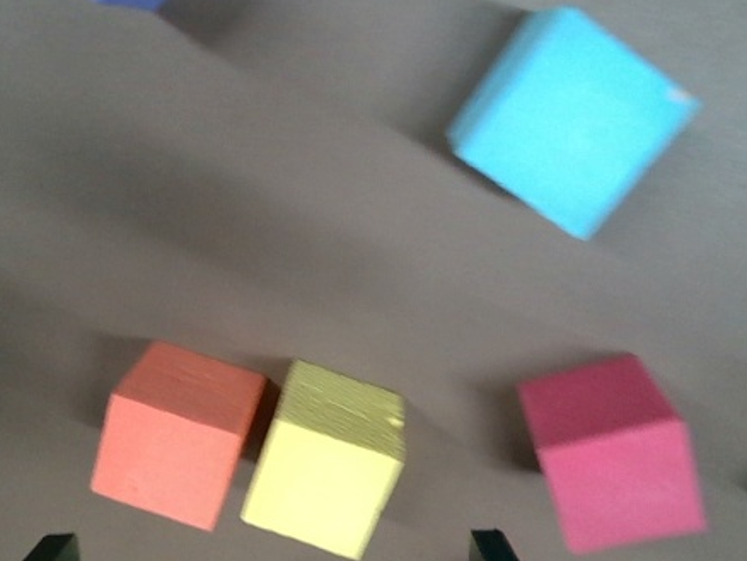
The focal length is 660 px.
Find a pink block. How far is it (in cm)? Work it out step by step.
Location: (613, 440)
Edge pixels: (590, 365), (639, 541)
Apparent span = √((639 − 590)² + (541 − 365)²) = 183 px
Actual span ≈ 8.2 cm
Distance = focal length × actual span ÷ apparent span = 660 × 8.2 ÷ 183 = 29.6 cm
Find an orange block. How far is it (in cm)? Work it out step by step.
Location: (181, 411)
Edge pixels: (147, 511), (200, 356)
Apparent span = √((200 − 147)² + (511 − 356)²) = 164 px
Actual span ≈ 8.0 cm
Distance = focal length × actual span ÷ apparent span = 660 × 8.0 ÷ 164 = 32.2 cm
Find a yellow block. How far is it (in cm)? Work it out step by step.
Location: (333, 457)
Edge pixels: (303, 541), (358, 381)
Apparent span = √((358 − 303)² + (541 − 381)²) = 169 px
Actual span ≈ 8.2 cm
Distance = focal length × actual span ÷ apparent span = 660 × 8.2 ÷ 169 = 32.0 cm
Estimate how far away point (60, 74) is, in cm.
30.4
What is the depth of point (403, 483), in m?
0.365
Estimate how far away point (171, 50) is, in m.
0.295
